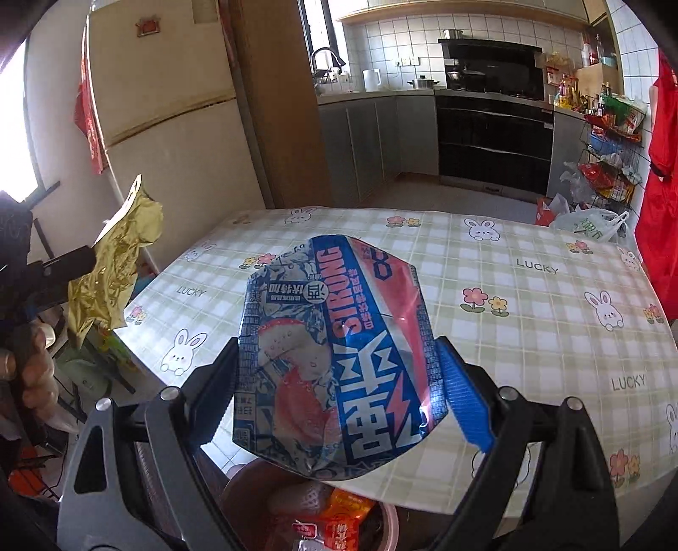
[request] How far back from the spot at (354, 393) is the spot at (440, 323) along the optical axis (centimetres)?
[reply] Approximately 25.5 centimeters
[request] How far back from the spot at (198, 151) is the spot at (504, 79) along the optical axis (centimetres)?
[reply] Approximately 70.7 centimeters
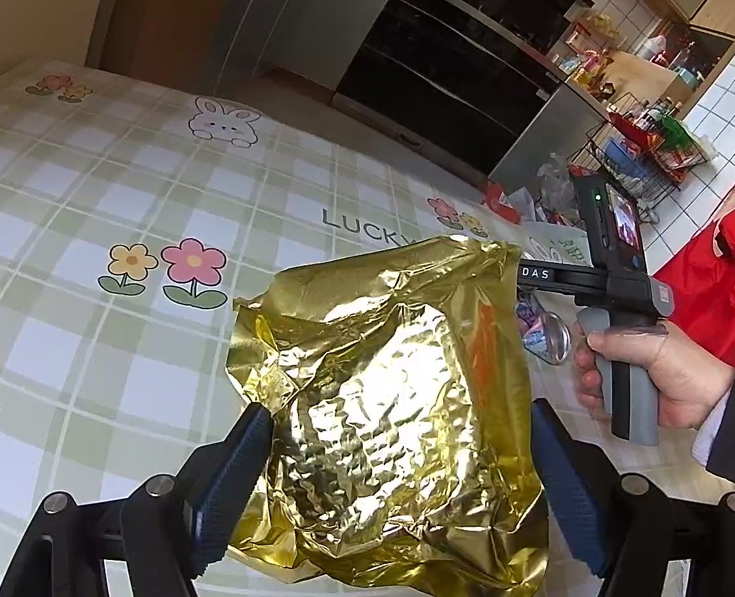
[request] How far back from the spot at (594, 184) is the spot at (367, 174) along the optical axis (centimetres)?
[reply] Approximately 13.7 centimeters
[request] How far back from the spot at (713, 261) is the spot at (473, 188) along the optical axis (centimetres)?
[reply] Approximately 121.4 centimeters
